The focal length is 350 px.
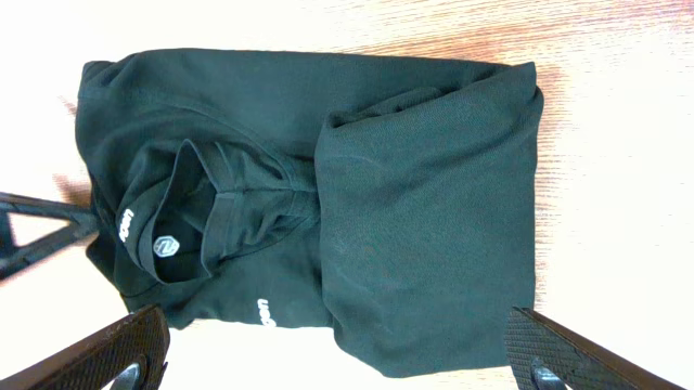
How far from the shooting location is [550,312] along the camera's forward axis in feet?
0.78

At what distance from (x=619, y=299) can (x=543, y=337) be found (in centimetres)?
20.0

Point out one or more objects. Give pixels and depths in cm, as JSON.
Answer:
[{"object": "collar", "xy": [190, 221], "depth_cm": 26.6}]

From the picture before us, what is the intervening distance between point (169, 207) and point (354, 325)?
6.27 inches

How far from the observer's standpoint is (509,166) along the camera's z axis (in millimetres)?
200

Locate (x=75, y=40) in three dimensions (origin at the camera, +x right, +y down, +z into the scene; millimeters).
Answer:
(-229, -131, 297)

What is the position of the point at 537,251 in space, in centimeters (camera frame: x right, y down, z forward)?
(12.9, 3.8, 23.2)

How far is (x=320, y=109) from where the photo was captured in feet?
0.80

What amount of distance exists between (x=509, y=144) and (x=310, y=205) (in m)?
0.13

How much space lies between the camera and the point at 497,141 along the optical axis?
0.640 ft

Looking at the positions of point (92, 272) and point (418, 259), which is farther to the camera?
point (92, 272)

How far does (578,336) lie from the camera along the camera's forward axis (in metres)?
0.07

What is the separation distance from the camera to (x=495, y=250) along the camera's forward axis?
20.9 cm

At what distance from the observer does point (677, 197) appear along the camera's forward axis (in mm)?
206

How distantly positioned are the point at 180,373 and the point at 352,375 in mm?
175

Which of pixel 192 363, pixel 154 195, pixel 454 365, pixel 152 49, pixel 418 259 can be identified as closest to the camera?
pixel 418 259

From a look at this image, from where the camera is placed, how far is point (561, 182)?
0.22 meters

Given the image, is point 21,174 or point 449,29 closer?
point 449,29
